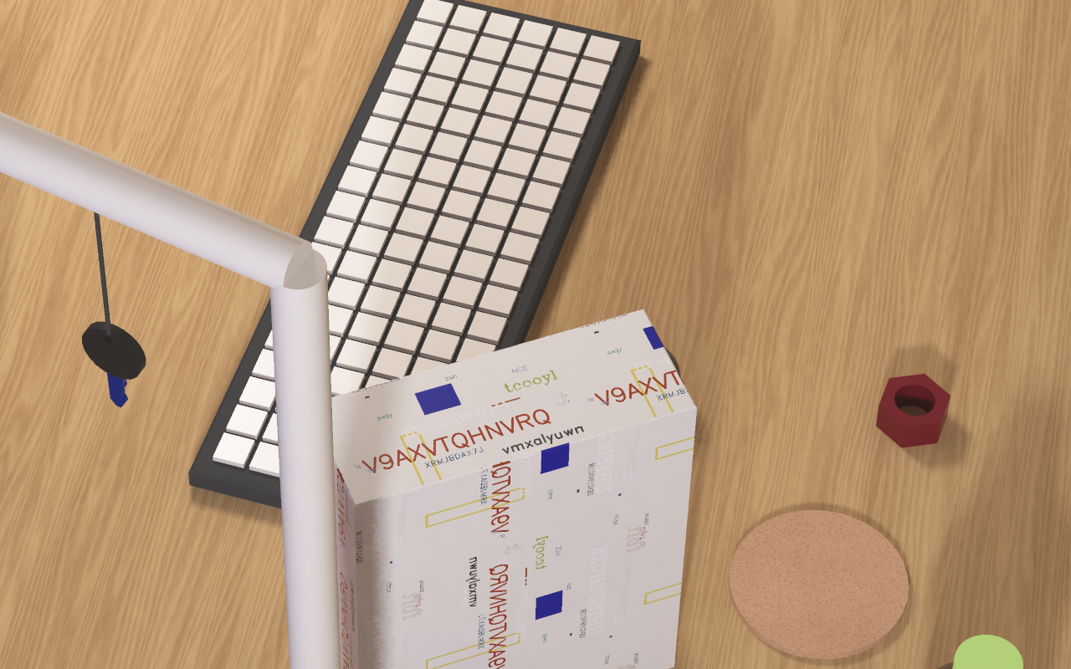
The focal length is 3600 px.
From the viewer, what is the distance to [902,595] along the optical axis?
1738 millimetres

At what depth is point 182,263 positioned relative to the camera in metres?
1.872

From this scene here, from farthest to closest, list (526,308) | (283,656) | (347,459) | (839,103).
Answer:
(839,103), (526,308), (283,656), (347,459)

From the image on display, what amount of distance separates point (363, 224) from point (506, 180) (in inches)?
3.16

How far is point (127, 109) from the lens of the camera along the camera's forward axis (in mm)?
1943

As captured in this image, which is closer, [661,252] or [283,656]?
[283,656]

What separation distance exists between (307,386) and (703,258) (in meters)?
0.640

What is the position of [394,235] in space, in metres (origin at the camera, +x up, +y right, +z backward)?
(0.051, -0.073, -1.865)

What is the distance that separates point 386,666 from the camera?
1.620 m

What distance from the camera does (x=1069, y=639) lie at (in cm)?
172.8

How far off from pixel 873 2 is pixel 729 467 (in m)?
0.345

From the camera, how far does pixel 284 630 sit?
1721 millimetres

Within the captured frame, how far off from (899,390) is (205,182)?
0.388 m

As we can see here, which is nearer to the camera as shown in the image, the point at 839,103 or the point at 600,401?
the point at 600,401

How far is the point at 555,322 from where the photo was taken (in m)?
1.852

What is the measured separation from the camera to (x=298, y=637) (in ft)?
4.541

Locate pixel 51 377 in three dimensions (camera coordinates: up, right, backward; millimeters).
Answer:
(-22, -245, -1820)
